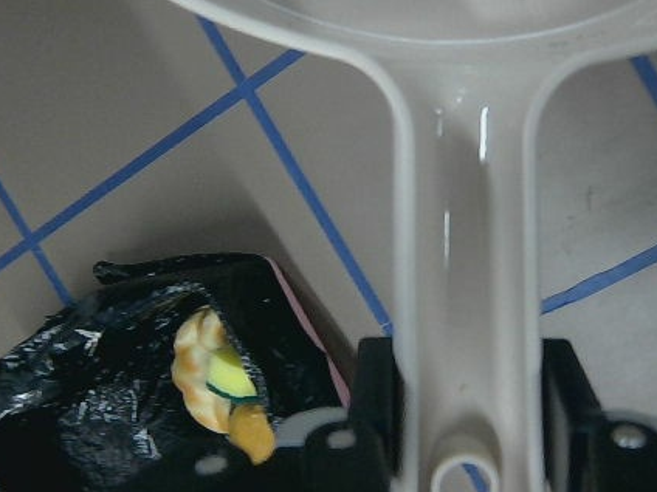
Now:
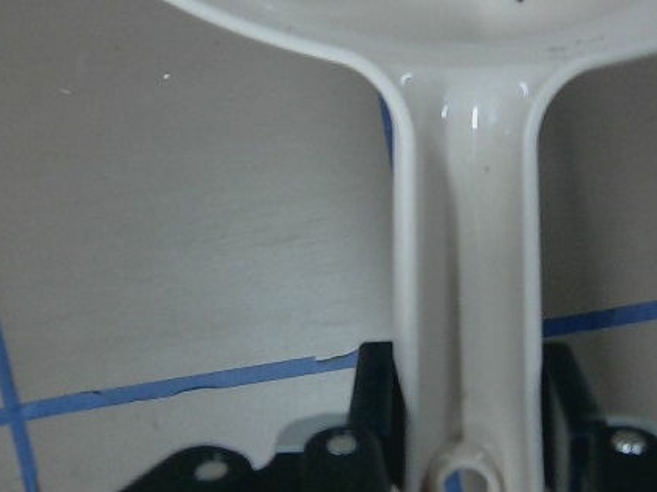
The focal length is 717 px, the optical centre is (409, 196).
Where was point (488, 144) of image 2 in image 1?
moved
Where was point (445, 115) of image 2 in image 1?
moved
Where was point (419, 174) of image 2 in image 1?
moved
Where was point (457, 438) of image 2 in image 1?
moved
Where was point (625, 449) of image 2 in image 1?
on the gripper
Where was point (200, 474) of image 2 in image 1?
on the gripper
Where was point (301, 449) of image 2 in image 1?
on the gripper
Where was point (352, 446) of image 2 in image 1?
on the gripper
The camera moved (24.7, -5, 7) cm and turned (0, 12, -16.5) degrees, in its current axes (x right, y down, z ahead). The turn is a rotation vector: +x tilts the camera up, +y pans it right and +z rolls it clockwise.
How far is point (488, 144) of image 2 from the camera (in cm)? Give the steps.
Same point in image 1: it moved, so can't triangulate
Depth ≈ 15.0 cm
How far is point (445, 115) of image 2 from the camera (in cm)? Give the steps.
Same point in image 1: it moved, so can't triangulate
Depth ≈ 15.2 cm
